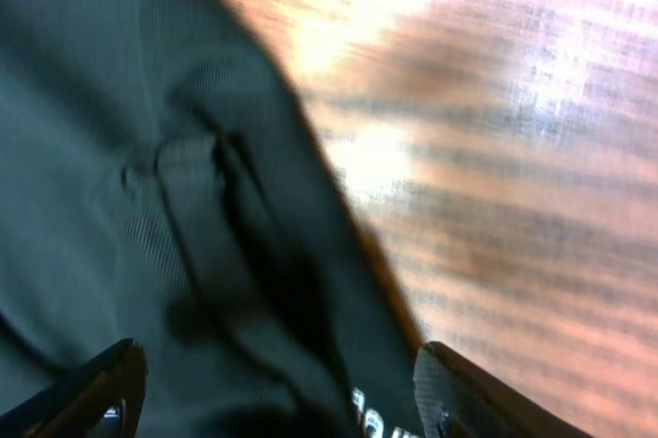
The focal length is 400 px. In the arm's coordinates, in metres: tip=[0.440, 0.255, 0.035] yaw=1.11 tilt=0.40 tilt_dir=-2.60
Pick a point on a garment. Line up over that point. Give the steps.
Garment: at (118, 208)
Where the gripper would land: (315, 304)
Offset right in the picture ≈ -0.068 m
Offset up in the picture ≈ 0.027 m
Picture right, in the arm's axes = (cos(yaw), sin(yaw)) = (cos(1.11), sin(1.11)) = (0.445, 0.896)
Picture up, in the arm's axes = (-sin(yaw), cos(yaw)) = (-0.896, 0.445)
Move = offset right × picture right + offset up × picture up = -0.068 × (0.445, 0.896) + 0.027 × (-0.896, 0.445) = (-0.054, -0.049) m
Target = tip + move = (0.440, 0.255) + (-0.054, -0.049) = (0.386, 0.206) m
Length of the move = √((-0.054)² + (-0.049)²) = 0.073 m
Already lined up (within 0.02 m)? 0.073 ≥ 0.02, so no
